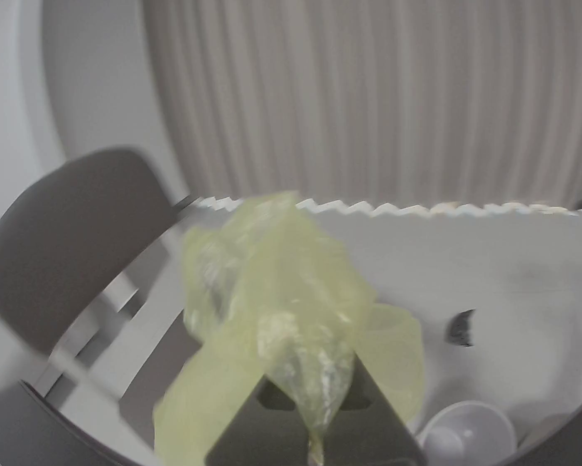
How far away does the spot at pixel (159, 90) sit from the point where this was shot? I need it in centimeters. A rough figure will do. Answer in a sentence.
Measured from the camera, the spot at pixel (159, 90) is 155 cm away.
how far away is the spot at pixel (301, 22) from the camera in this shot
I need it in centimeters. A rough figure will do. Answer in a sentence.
From the lens, the spot at pixel (301, 22) is about 92 cm away.
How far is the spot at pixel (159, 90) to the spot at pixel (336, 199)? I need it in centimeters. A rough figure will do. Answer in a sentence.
A string stretched from the spot at pixel (159, 90) to the spot at pixel (336, 199) would measure 187 cm.
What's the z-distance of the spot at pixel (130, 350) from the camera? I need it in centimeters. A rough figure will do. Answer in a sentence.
The picture puts the spot at pixel (130, 350) at a depth of 85 cm.
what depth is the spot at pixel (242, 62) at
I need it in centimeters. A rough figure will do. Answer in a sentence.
The spot at pixel (242, 62) has a depth from the camera of 119 cm.
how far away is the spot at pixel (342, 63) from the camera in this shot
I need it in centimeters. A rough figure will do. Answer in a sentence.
Measured from the camera, the spot at pixel (342, 63) is 100 cm away.
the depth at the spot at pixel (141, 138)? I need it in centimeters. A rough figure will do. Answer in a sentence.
From the viewpoint of this photo, the spot at pixel (141, 138) is 154 cm away.
